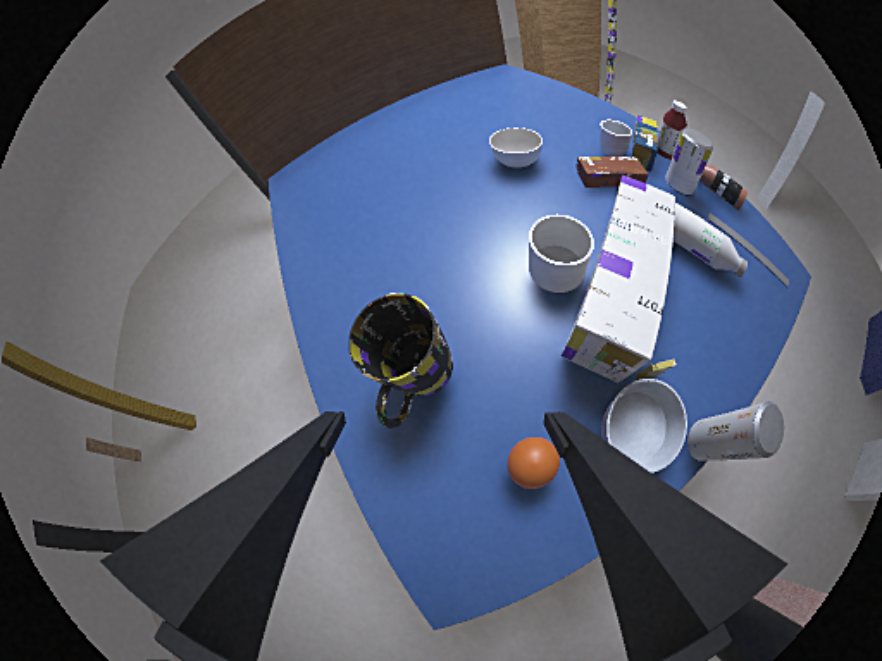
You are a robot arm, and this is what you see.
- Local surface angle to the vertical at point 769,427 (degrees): 90°
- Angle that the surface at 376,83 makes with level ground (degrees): 90°
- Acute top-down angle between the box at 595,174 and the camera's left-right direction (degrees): 1°
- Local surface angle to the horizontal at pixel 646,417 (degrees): 0°
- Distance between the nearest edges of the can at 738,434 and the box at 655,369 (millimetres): 83 mm
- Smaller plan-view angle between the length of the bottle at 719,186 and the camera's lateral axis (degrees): 47°
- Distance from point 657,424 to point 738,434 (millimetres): 116 mm
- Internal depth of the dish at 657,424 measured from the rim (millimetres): 39 mm
